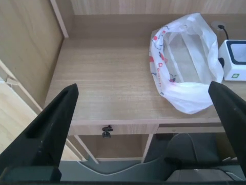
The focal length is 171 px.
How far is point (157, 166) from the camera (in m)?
1.053
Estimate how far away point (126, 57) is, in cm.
56.8
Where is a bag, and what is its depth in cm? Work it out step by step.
Position in the image: (183, 62)
Edges: (150, 72), (218, 58)
Span in pixels = sqrt((218 - 150)**2 + (72 - 58)**2) = 69 px
Real span ~ 20.6 cm
Distance = focal length * real span / span in pixels = 171 * 20.6 / 69 = 51.1 cm
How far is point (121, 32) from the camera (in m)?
0.640
